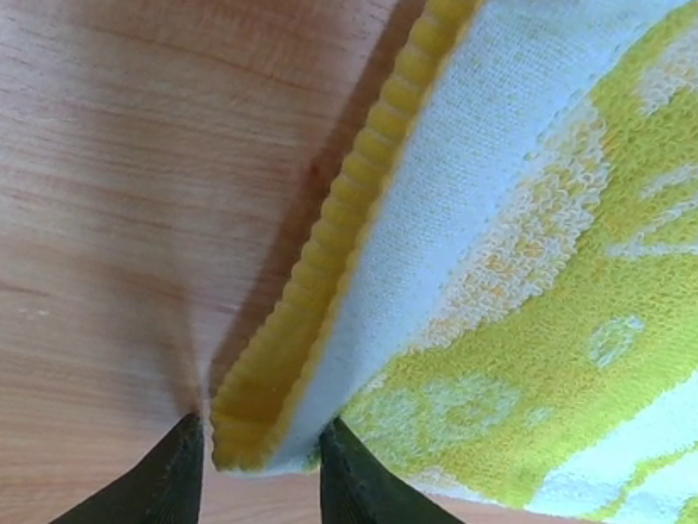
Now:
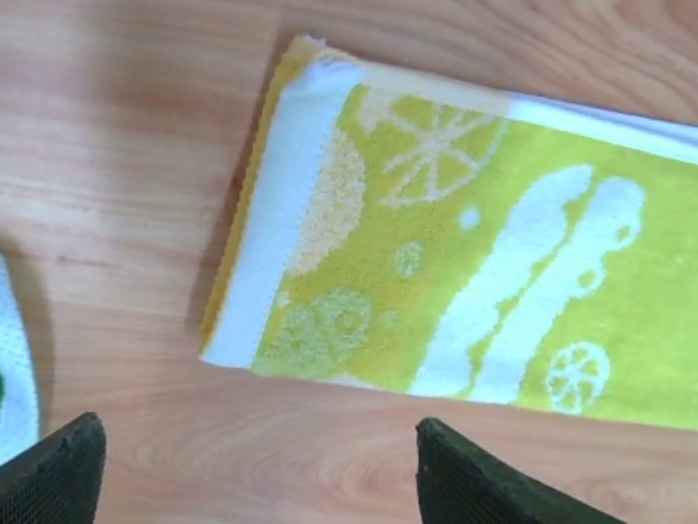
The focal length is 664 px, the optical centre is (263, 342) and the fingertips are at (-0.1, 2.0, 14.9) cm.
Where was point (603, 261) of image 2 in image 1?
out of view
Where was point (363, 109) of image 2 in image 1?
[663, 60]
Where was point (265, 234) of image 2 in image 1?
[385, 290]
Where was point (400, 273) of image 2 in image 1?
[589, 361]
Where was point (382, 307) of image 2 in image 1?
[534, 402]
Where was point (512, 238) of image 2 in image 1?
out of view
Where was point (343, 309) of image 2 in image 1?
[469, 400]
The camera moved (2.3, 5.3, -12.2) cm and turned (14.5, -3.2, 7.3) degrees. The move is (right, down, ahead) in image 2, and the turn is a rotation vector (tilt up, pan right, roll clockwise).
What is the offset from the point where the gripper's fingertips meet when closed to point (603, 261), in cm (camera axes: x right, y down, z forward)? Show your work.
Same point in image 1: out of view, so can't triangulate
Depth by eye: about 25.4 cm
Right of the camera = (x - centre x) * depth / focal length = (603 - 263) * 25.4 / 664 = 13.0 cm
Down from the camera = (y - centre y) * depth / focal length = (261 - 342) * 25.4 / 664 = -3.1 cm
Offset = (right, down, depth) - fingertips = (13.0, -3.1, 25.4) - (-0.1, 2.0, 14.9) = (13.1, -5.1, 10.5) cm
Between the fingers? no
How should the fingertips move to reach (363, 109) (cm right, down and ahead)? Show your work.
Same point in image 1: (663, 60)
Lens distortion: small
Without the rotation = (663, 60) rotated by (-14.5, 3.2, -7.3) degrees = (653, 189)
Shift in x = 653 - 363 = 290 px
Pixels from centre = 653 - 263 = 390 px
Depth = (focal length * move right - pixels from centre * move ahead) / shift = (664 * 2.3 - 390 * (-12.2)) / 290 = (1527.2 - (-4758)) / 290 = 6285.2 / 290 = 21.7 cm
Right of the camera = (x - centre x) * depth / focal length = (363 - 263) * 21.7 / 664 = 3.3 cm
Down from the camera = (y - centre y) * depth / focal length = (109 - 342) * 21.7 / 664 = -7.6 cm
Offset = (right, down, depth) - fingertips = (3.3, -7.6, 21.7) - (-0.1, 2.0, 14.9) = (3.4, -9.6, 6.8) cm
Between the fingers? no
